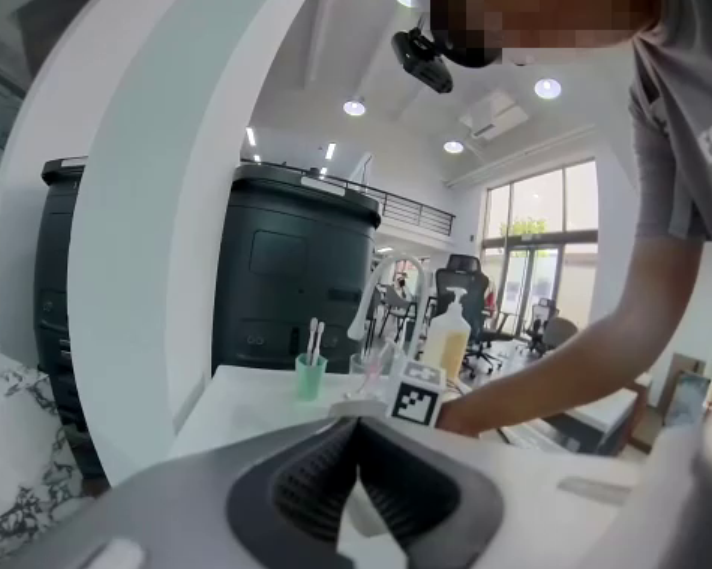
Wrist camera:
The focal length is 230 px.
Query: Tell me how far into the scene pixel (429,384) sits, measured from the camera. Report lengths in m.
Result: Approximately 0.268 meters
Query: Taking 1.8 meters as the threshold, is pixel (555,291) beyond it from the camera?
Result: Yep
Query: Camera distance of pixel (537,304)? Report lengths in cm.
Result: Approximately 370.3 centimeters
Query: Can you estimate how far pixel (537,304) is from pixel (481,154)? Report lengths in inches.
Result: Approximately 152.9 inches
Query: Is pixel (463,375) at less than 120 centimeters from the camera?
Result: Nope
